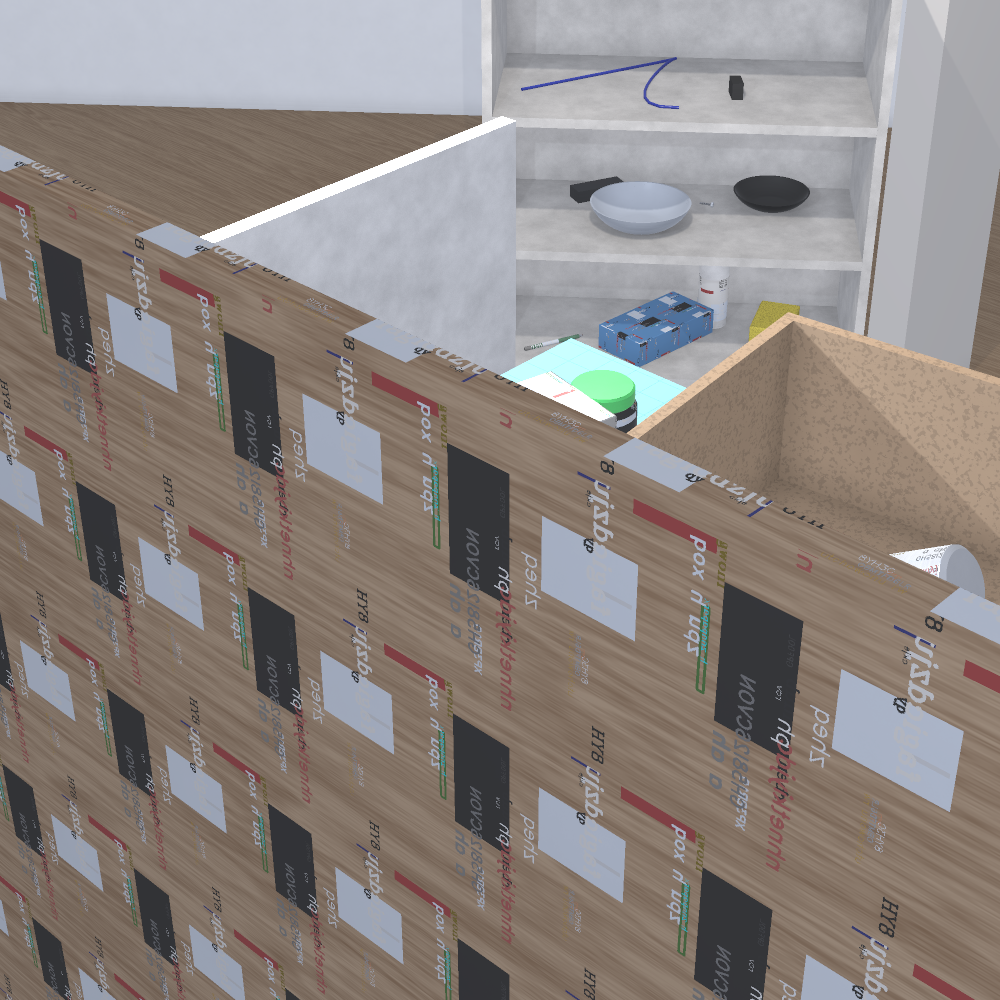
point (754, 316) ↔ point (929, 500) distance (metres): 1.8
3D distance between point (930, 324) and point (783, 352) (metres): 2.0
point (819, 362)–point (947, 529) distance (metres): 0.2
